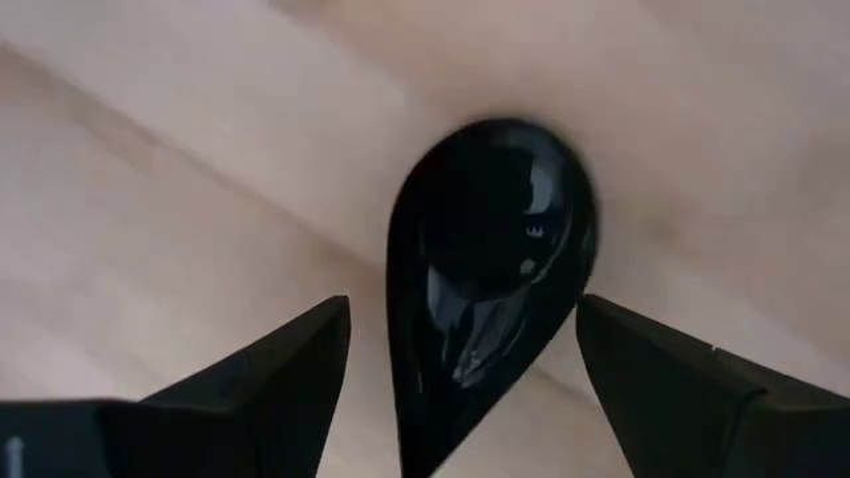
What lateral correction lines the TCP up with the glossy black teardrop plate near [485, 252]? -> It comes to 0.5 cm right.
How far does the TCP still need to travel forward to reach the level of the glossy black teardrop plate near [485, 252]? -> About 0.9 cm.
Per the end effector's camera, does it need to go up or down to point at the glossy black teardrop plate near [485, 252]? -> It's up.
